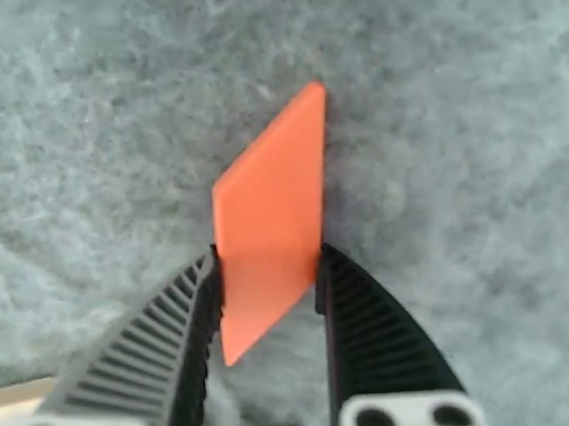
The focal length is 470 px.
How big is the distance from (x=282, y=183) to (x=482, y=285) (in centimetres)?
6.4

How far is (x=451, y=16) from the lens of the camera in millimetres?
106

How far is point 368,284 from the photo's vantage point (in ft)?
0.36

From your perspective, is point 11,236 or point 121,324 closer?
point 121,324

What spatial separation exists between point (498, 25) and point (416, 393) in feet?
0.27

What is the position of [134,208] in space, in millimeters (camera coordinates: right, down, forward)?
(-38, -1, 119)

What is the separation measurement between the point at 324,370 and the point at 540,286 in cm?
6.5

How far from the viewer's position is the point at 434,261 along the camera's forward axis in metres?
0.13

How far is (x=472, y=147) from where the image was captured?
0.384 ft

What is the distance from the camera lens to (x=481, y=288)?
130mm

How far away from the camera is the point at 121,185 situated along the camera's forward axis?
117 millimetres

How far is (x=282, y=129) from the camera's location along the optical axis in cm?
10.5

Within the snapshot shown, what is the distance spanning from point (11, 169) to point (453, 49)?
109 mm

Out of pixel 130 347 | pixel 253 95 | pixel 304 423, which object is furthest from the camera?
pixel 304 423

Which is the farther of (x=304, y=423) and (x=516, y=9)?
(x=304, y=423)

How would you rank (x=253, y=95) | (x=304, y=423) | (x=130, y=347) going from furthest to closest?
(x=304, y=423) → (x=253, y=95) → (x=130, y=347)

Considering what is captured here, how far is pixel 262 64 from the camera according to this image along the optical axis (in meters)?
0.11

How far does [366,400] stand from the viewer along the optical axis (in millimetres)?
77

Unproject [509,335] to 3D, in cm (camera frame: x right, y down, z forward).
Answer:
(6.5, 3.5, 13.6)

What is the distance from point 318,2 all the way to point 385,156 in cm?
3.9

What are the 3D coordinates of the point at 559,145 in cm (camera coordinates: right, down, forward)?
(6.8, -1.7, 11.7)

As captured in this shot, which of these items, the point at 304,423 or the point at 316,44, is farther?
the point at 304,423

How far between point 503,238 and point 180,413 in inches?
3.64
